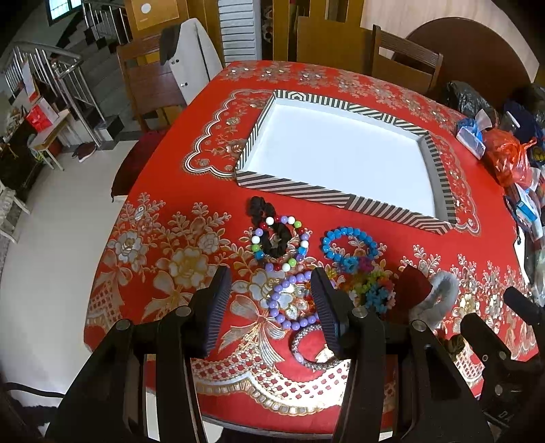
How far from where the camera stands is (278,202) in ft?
0.903

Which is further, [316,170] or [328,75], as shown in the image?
[328,75]

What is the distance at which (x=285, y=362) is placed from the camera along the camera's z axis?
18.6 cm

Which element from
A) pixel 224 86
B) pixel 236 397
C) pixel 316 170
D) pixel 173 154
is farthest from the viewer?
pixel 224 86

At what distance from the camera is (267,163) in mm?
302

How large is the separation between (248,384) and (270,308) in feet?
0.302

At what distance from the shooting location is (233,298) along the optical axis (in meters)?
0.219

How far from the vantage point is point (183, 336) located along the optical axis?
65 millimetres

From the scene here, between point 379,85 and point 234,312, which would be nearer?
point 234,312

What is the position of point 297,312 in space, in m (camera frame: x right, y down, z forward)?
(0.030, 0.097, 0.212)

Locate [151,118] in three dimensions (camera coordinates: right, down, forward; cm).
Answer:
(-109.6, -96.1, 154.1)

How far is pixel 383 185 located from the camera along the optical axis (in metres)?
0.288

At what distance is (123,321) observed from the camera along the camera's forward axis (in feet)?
0.212

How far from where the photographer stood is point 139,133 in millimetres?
1543

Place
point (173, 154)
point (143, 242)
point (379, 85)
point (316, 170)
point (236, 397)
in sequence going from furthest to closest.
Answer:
point (379, 85) > point (173, 154) > point (316, 170) > point (143, 242) > point (236, 397)

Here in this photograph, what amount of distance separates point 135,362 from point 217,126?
382mm

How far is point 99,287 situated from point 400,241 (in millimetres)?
428

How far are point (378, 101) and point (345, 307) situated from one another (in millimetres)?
543

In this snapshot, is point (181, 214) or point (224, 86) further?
point (224, 86)

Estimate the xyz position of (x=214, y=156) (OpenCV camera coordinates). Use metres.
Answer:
(-0.088, -0.105, 0.316)

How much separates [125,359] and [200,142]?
1.146ft

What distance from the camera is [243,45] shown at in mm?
820

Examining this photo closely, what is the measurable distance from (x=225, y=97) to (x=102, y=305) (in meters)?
0.462
